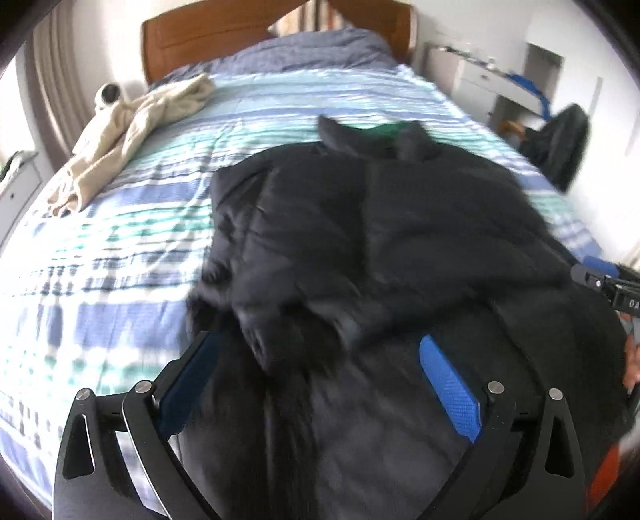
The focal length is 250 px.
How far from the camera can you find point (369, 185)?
22.2 cm

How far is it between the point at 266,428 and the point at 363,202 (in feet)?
0.626

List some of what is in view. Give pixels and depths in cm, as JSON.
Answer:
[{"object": "black jacket", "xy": [380, 224], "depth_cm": 19.7}, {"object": "bed", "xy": [120, 248], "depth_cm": 22.4}, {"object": "beige towel", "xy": [132, 132], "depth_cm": 36.4}]

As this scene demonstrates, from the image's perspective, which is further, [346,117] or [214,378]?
[346,117]

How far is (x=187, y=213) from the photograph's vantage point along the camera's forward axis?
0.264m

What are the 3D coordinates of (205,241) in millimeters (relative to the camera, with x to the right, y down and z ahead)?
(-118, -26, 240)

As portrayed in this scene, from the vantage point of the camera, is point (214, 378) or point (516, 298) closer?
point (214, 378)

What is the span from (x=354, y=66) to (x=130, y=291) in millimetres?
1294

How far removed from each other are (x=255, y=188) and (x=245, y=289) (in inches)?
4.38

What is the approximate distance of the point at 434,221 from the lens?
189 mm

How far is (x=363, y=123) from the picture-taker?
0.461m

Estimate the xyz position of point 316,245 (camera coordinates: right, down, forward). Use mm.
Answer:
(-1, -16, 191)

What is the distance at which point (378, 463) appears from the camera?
10.2 centimetres

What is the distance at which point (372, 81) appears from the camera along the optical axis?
0.769 metres

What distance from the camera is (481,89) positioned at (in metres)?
1.047

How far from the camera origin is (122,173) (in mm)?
326

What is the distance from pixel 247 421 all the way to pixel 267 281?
0.094 m

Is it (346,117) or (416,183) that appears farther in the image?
(346,117)
